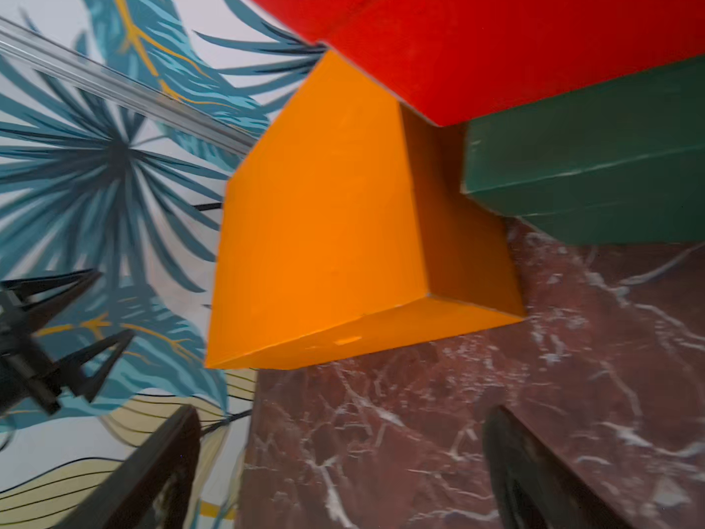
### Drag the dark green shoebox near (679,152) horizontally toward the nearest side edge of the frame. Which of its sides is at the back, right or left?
Left.

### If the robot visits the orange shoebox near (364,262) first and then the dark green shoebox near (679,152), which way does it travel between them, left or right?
Right.

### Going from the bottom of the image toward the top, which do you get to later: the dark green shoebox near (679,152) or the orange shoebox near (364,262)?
The dark green shoebox.

